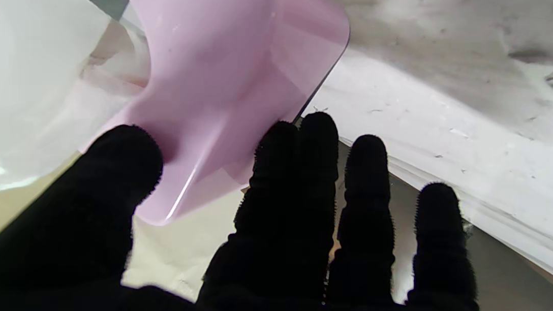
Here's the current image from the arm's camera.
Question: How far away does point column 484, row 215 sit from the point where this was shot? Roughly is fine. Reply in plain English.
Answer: 0.32 meters or so.

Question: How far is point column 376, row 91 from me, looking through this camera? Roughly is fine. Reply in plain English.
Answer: About 0.21 meters from the camera.

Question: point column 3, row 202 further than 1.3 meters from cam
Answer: No

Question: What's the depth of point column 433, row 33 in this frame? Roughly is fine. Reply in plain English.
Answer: 0.12 meters or so.

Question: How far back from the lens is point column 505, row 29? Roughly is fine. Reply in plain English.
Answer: 0.10 meters, roughly.

